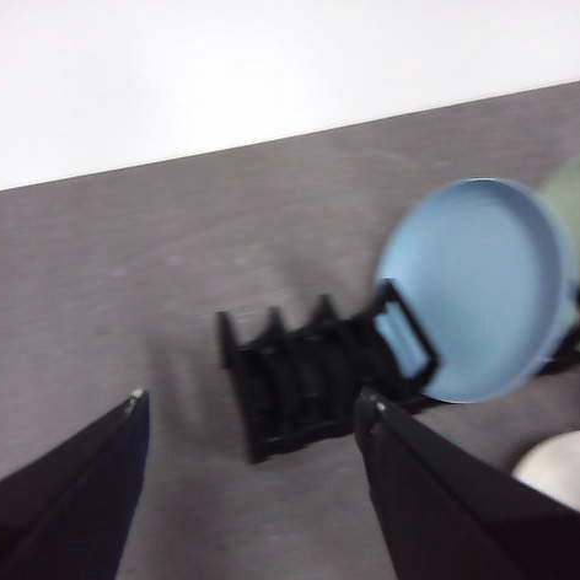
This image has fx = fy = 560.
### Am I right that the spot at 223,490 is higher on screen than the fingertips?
no

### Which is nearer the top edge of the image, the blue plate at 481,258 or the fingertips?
the blue plate at 481,258

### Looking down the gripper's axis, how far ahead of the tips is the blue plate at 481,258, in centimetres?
38.1 centimetres

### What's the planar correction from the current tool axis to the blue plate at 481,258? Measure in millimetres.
209 millimetres to the right, 77 millimetres down

